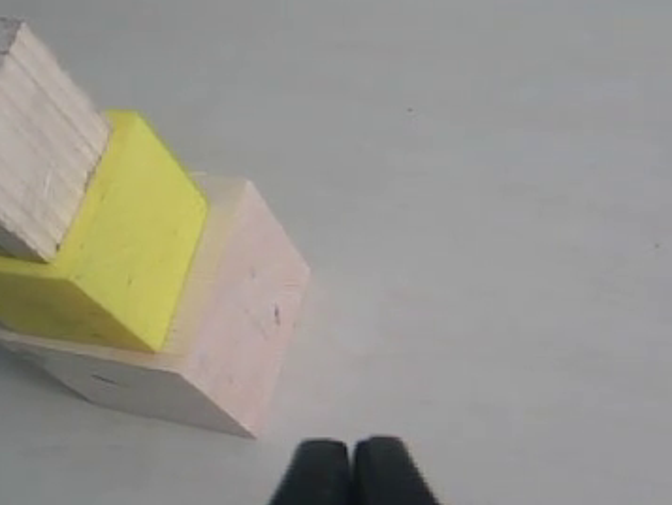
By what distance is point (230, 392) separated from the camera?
35.7 centimetres

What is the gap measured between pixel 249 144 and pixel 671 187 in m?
0.200

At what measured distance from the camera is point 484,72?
1.457 ft

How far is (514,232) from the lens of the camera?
40.0 centimetres

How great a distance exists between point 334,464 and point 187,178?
9.13 inches

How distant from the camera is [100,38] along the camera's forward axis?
0.529 metres

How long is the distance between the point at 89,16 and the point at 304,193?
0.196 m

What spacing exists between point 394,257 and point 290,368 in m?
0.067

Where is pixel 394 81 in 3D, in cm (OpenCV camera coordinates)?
(2.9, -8.4, 45.6)

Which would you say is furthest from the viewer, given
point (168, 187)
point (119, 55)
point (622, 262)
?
point (119, 55)

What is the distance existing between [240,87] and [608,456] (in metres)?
0.261

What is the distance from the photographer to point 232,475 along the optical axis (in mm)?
384

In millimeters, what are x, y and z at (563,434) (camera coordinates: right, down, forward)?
(87, 69, 355)

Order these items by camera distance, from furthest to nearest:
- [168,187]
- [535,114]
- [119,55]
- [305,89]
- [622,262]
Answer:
[119,55], [305,89], [535,114], [622,262], [168,187]

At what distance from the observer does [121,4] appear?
0.538 meters

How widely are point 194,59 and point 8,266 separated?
248mm

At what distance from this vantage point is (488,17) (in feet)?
1.504

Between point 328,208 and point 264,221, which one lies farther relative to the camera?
point 328,208

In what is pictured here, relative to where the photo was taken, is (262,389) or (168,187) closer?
(168,187)

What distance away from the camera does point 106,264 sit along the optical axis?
0.943 ft

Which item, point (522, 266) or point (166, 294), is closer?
point (166, 294)

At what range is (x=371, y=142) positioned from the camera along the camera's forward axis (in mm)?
443

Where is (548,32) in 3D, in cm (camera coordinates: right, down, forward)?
(10.2, -10.5, 44.4)
